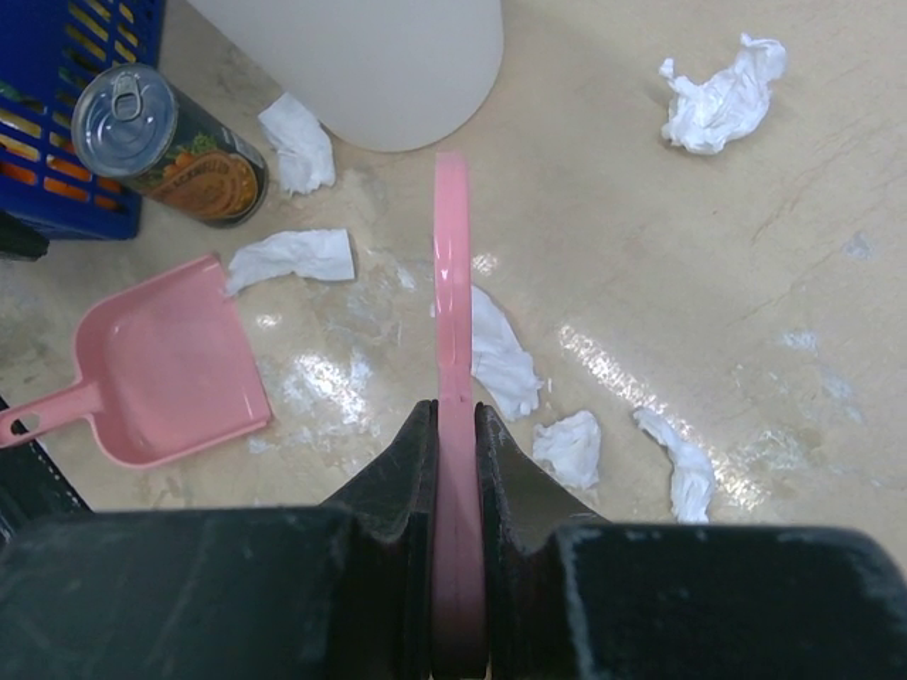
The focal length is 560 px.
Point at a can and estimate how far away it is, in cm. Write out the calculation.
Location: (143, 135)
Opposite edges: (137, 191), (202, 108)
Size in the image = sqrt((202 - 137)**2 + (191 - 108)**2) = 105 px
True size ~ 6.8 cm
Distance = focal length * true size / size in the image = 560 * 6.8 / 105 = 36.3 cm
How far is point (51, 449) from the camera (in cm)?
45.8
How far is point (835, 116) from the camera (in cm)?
36.2
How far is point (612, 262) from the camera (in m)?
0.382
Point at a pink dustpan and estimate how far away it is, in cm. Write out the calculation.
Location: (167, 383)
Opposite edges: (92, 308), (151, 464)
Size in the image = sqrt((151 - 92)**2 + (464 - 308)**2) = 167 px
True size ~ 13.2 cm
Distance = focal length * true size / size in the image = 560 * 13.2 / 167 = 44.3 cm
